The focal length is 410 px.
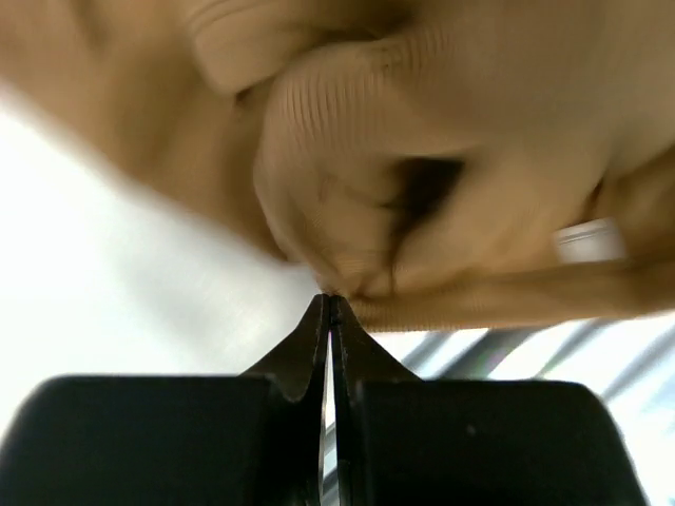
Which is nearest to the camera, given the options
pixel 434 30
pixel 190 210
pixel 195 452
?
pixel 195 452

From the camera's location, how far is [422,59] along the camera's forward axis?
0.367 ft

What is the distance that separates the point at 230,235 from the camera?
15.8cm

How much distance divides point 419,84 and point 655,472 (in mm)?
193

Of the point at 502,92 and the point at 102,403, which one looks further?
the point at 502,92

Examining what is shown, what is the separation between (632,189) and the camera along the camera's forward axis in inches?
5.88

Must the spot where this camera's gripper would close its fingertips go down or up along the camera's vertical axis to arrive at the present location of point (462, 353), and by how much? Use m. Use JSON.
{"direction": "down", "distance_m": 0.021}

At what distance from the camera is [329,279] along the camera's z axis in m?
0.149

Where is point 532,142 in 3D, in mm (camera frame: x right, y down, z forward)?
(61, -36, 128)

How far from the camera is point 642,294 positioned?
156mm

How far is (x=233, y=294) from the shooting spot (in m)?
0.162

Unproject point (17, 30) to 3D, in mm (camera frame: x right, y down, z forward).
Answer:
(-98, -69, 124)

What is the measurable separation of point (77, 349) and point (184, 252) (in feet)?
0.197

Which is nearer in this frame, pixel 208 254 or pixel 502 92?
pixel 502 92

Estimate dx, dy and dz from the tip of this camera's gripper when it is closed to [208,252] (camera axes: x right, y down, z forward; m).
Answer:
(-0.049, -0.021, 0.010)

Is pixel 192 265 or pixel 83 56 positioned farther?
pixel 192 265

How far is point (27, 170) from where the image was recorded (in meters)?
0.155

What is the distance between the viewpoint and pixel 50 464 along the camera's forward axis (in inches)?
1.17

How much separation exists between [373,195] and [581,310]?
0.095m

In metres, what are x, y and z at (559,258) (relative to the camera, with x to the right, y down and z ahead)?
(0.086, 0.001, 0.160)

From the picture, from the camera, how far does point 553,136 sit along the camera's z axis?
0.128 metres

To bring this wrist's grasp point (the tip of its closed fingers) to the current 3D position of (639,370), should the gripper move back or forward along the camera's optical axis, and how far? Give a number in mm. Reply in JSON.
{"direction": "forward", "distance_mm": 22}

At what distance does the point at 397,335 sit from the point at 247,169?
0.287 ft

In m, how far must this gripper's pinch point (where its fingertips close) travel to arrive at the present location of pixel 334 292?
0.006

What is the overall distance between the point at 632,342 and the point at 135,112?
21.2cm

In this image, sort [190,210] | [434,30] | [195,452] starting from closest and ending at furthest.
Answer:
[195,452] < [434,30] < [190,210]

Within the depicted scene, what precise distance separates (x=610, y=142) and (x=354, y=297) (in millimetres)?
101
